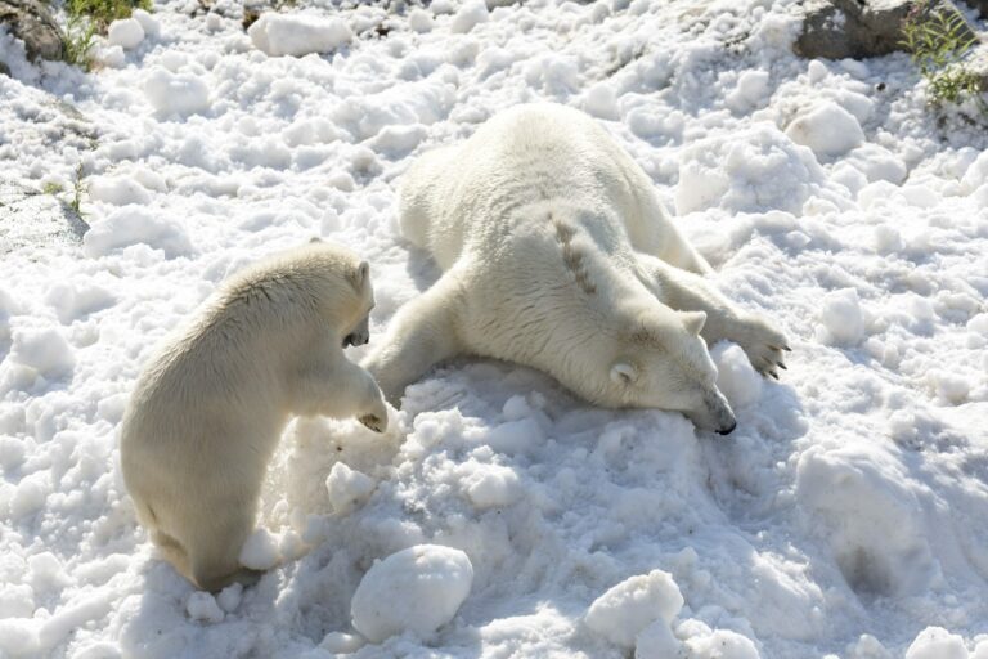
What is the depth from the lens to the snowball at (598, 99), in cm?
868.0
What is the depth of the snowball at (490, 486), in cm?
472.7
